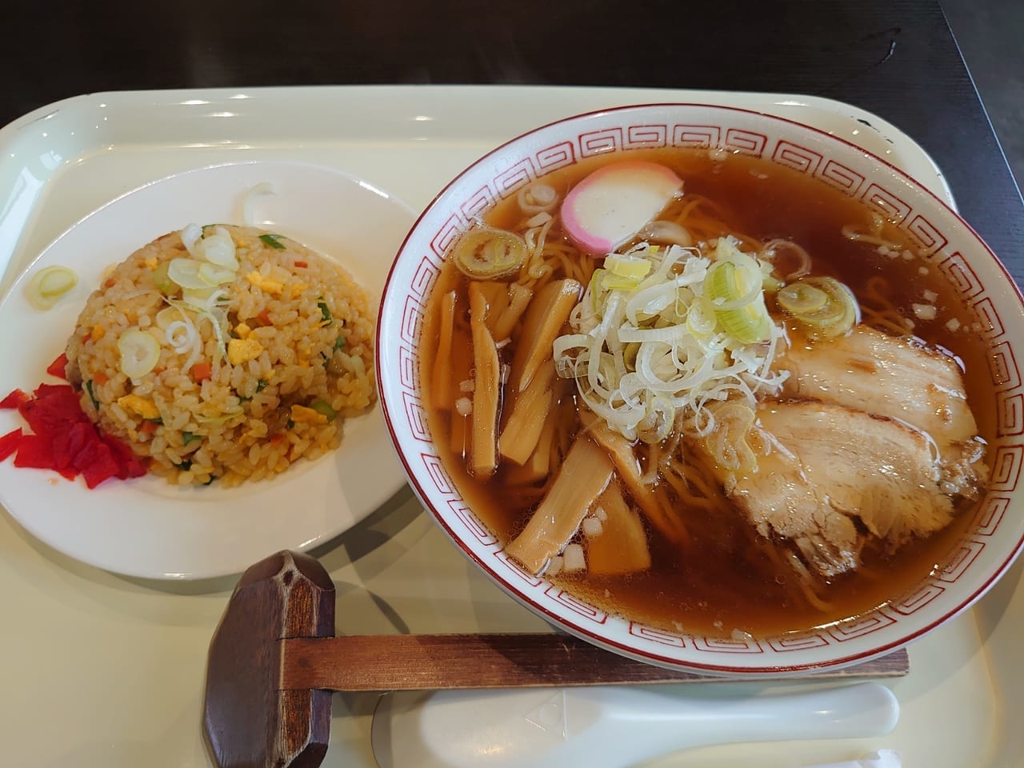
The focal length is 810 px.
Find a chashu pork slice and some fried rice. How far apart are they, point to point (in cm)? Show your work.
Chashu pork slice: pixel (838, 482), depth ≈ 25.2 cm
Fried rice: pixel (223, 354), depth ≈ 32.5 cm
Gap across the image ≈ 22.1 cm
Depth gap = 32.5 − 25.2 = 7.3 cm
Straight-line distance = √(gap across the image² + depth gap²) = √(22.1² + 7.3²) = 23.3 cm
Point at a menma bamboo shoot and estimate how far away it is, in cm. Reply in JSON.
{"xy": [562, 505], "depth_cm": 25.9}
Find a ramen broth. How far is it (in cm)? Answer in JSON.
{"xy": [724, 538], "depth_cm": 26.0}
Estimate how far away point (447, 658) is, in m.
0.25
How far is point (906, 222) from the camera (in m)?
0.29
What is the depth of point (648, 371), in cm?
25.8
